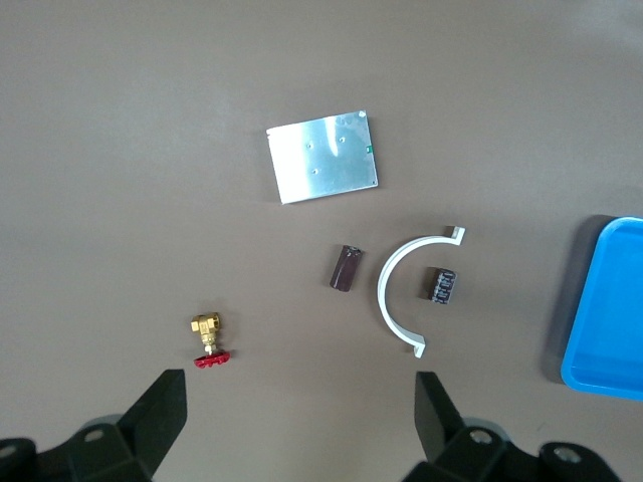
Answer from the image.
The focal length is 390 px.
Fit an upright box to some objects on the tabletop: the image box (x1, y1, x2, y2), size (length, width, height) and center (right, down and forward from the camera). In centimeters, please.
1. brass valve: [191, 312, 220, 354], [5.7, 3.8, 2.1], [-16.4, 13.4, 58.0] cm

